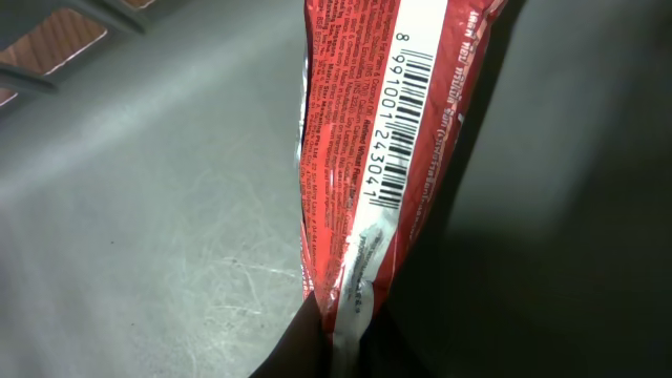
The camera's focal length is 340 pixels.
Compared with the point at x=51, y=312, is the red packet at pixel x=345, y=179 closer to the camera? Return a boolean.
true

